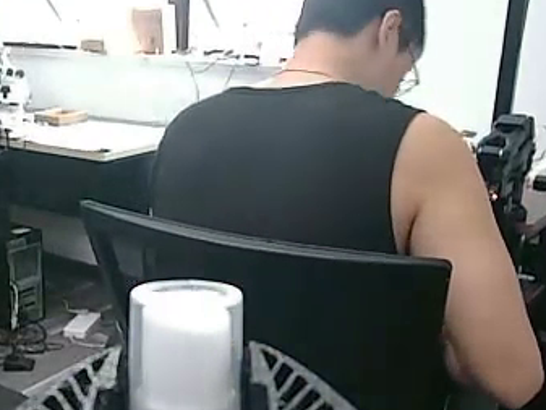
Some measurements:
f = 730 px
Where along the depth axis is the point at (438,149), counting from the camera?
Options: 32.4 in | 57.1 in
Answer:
32.4 in
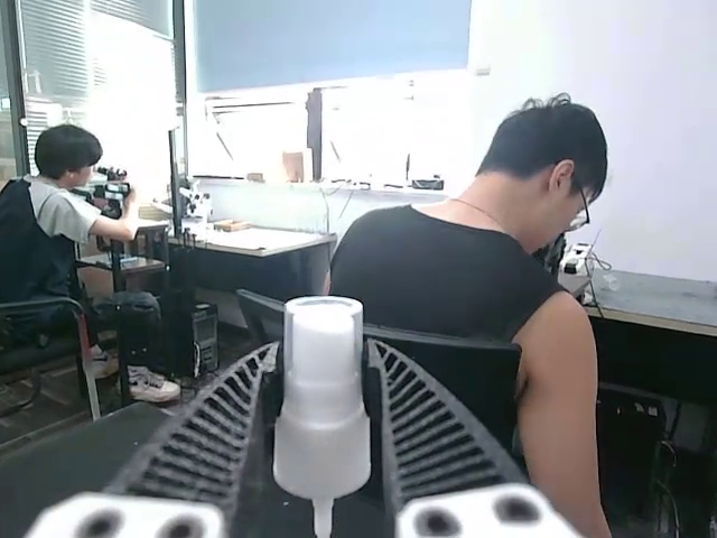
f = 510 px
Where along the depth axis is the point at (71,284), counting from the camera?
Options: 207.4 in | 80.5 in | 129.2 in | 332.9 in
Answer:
80.5 in
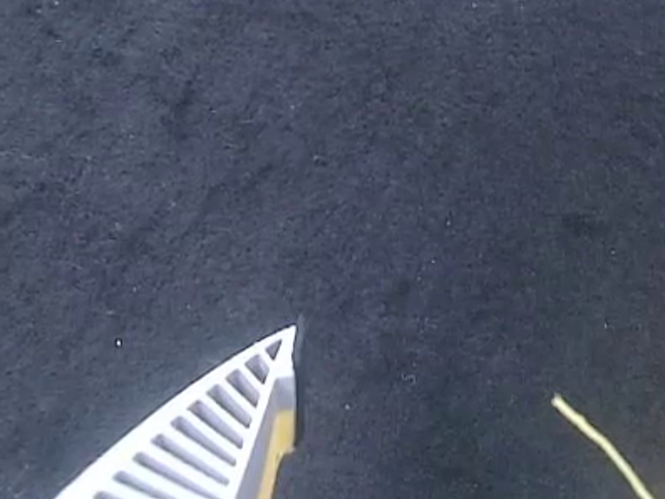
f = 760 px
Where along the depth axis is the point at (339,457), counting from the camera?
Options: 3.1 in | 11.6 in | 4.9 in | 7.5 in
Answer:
7.5 in
